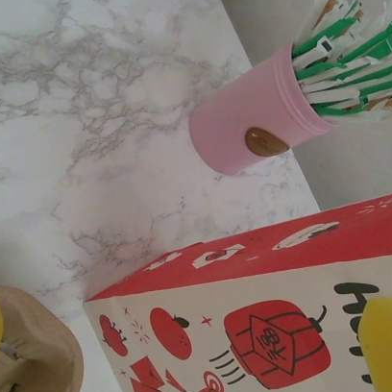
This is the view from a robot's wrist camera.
Along the approach axis only, how far from the fingertips to the pink cup near (x=247, y=136)?
=> about 334 millimeters
In which lateral direction, left or right, does the pink cup near (x=247, y=136) sit relative to the gripper?
=> right
